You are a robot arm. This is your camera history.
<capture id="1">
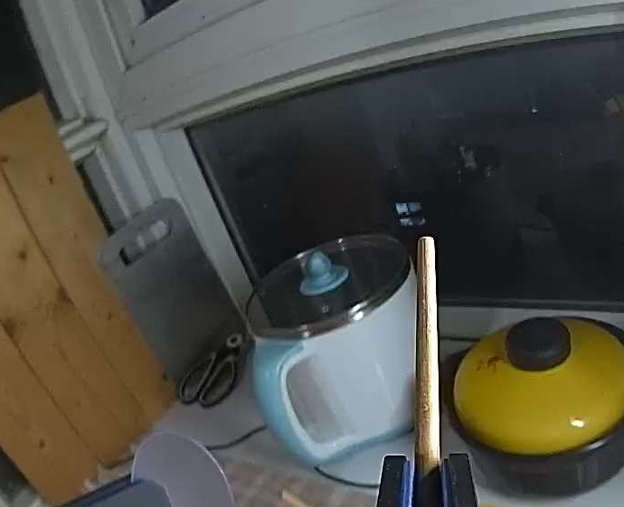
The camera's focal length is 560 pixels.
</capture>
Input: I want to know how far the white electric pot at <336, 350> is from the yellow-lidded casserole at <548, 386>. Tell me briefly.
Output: ~179 mm
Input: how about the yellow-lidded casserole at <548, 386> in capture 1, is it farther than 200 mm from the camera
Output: Yep
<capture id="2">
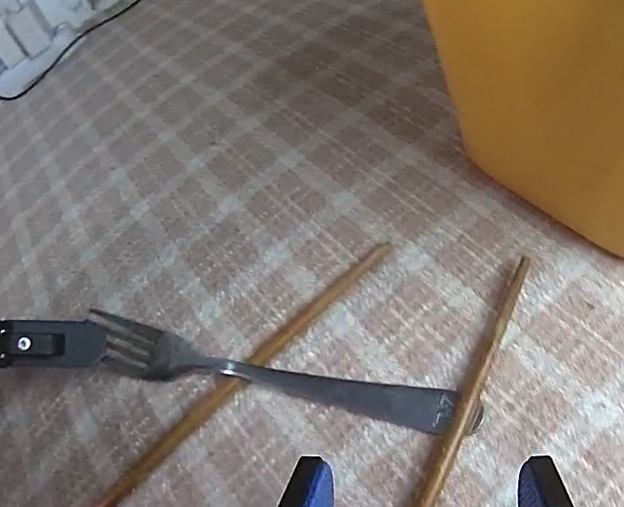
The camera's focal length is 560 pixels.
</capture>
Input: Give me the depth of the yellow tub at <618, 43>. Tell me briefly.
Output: Approximately 118 mm.
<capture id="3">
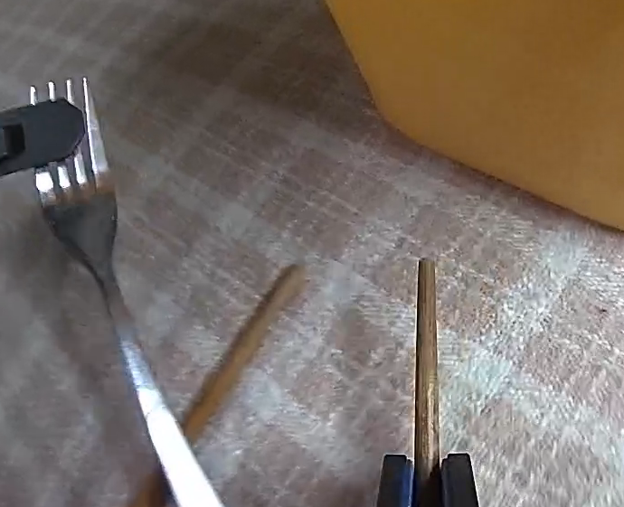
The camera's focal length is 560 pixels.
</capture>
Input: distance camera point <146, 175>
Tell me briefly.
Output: Maybe 209 mm.
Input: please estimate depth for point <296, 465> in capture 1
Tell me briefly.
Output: It's 529 mm away.
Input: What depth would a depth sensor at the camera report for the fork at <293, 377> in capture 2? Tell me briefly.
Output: I'd say 210 mm.
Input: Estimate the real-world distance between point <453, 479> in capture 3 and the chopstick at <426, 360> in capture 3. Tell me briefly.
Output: Somewhere around 35 mm.
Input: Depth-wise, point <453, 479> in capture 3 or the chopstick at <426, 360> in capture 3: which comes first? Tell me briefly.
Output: The closer one is point <453, 479> in capture 3.
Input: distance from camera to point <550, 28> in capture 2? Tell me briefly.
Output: About 134 mm.
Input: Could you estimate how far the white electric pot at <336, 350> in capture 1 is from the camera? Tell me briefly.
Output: The white electric pot at <336, 350> in capture 1 sits about 463 mm away.
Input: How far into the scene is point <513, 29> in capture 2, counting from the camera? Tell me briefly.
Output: Somewhere near 147 mm.
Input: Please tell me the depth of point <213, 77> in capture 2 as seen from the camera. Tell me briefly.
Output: Around 370 mm.
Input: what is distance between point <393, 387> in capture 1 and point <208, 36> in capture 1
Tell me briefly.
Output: Just about 407 mm.
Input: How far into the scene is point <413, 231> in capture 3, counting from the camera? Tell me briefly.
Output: It's roughly 158 mm from the lens.
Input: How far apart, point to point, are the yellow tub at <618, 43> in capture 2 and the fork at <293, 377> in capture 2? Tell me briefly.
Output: Somewhere around 160 mm.
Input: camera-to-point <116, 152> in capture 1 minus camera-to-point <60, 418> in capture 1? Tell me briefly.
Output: About 112 mm further away.
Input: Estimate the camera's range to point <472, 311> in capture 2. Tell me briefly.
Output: 200 mm.
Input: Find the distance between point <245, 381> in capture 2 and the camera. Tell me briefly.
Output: About 217 mm.
